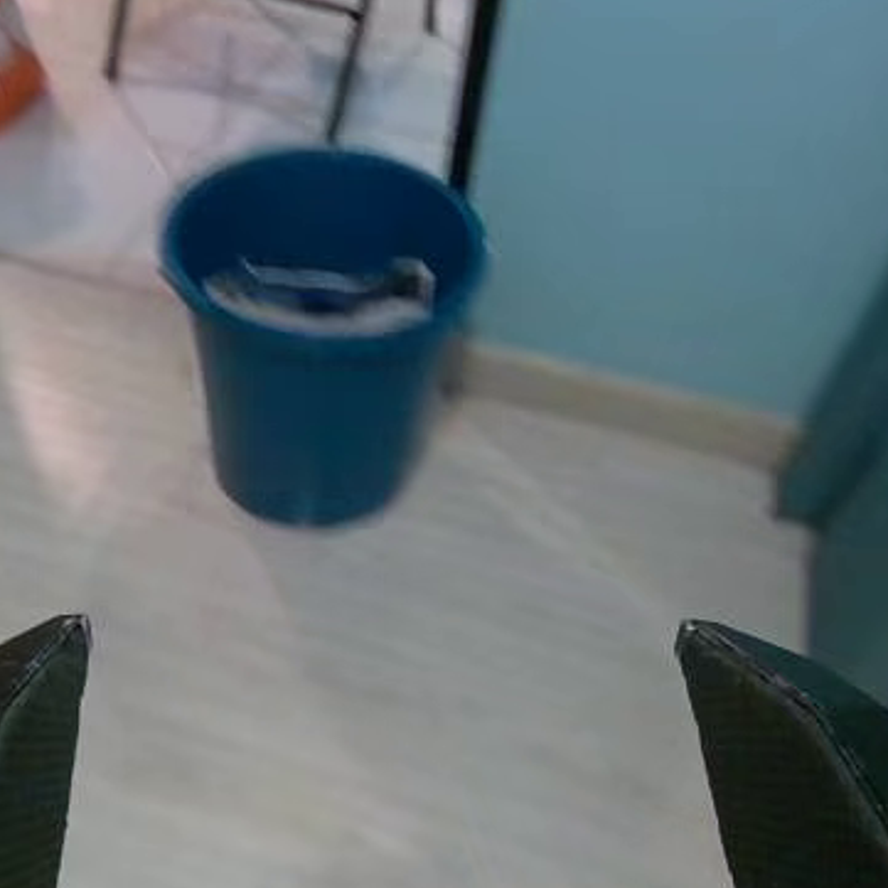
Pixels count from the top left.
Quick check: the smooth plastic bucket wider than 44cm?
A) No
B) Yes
A
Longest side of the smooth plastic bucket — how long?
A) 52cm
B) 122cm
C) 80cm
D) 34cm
D
